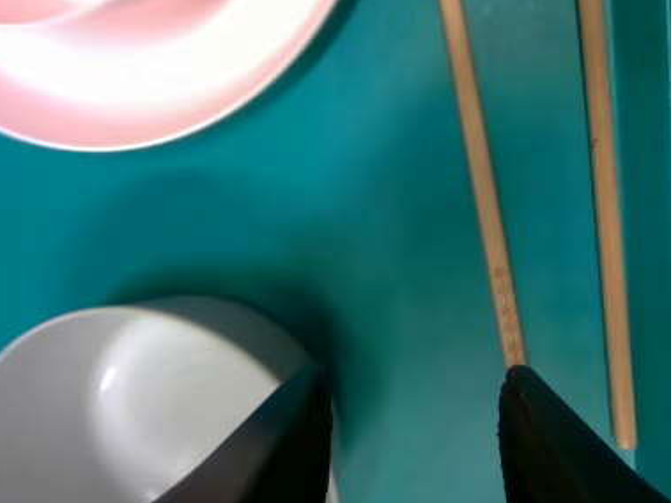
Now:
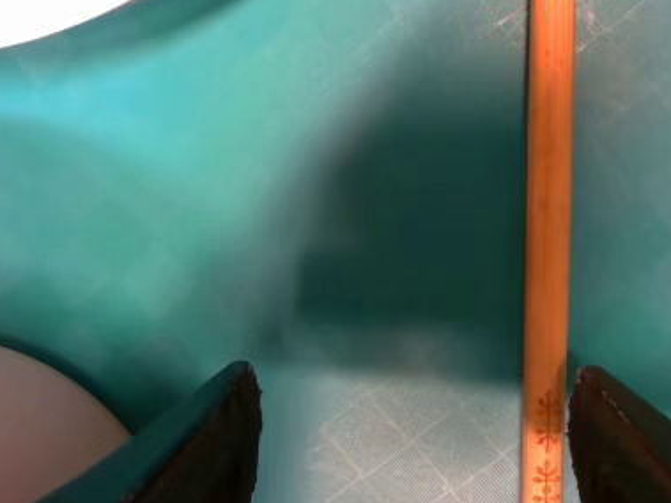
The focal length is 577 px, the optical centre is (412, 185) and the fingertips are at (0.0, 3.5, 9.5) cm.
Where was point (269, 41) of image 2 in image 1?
[318, 106]
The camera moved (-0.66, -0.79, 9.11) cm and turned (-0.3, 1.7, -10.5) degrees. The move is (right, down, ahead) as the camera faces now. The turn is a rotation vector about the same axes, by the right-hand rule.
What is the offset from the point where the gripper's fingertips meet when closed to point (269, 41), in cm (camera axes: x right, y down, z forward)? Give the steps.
Match in image 1: (318, 106)
Lens distortion: small
With the camera's turn undone = (318, 106) rotated by (0.3, -1.7, 10.5) degrees = (317, 85)
Shift in x = 317 - 269 = 48 px
Pixels from centre = 317 - 412 = -95 px
Depth = (focal length × move right - pixels from centre × move ahead) / shift = (577 × (-0.66) - (-95) × 9.11) / 48 = (-380.82 - (-865.45)) / 48 = 484.63 / 48 = 10.1 cm
Right of the camera = (x - centre x) × depth / focal length = (269 - 412) × 10.1 / 577 = -2.5 cm
Down from the camera = (y - centre y) × depth / focal length = (41 - 185) × 10.1 / 577 = -2.5 cm
Offset = (right, down, depth) - fingertips = (-2.5, -2.5, 10.1) - (0.0, 3.5, 9.5) = (-2.5, -6.0, 0.6) cm
Is that point where the fingertips would close? no
